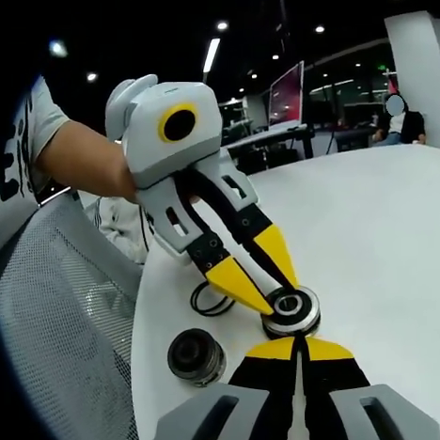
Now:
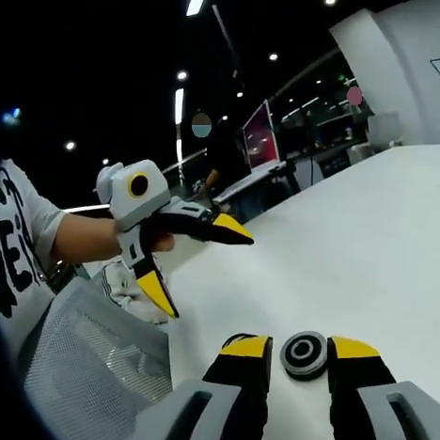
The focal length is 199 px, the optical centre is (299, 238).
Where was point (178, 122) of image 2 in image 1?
[206, 70]
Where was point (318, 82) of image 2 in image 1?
[357, 65]
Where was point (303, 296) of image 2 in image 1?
[298, 251]
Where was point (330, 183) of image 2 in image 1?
[349, 157]
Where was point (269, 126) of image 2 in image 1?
[299, 87]
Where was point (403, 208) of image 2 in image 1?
[418, 196]
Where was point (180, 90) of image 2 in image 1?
[217, 40]
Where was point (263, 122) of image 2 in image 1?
[293, 84]
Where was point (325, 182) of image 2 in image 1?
[345, 155]
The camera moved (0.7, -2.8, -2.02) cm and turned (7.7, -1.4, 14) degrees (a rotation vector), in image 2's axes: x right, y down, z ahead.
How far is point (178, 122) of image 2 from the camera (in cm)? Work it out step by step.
In image 1: (206, 70)
Lens distortion: too large to triangulate
Depth by eye ≈ 228.9 cm
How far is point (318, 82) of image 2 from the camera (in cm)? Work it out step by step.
In image 1: (357, 65)
Lens distortion: too large to triangulate
Depth by eye ≈ 274.4 cm
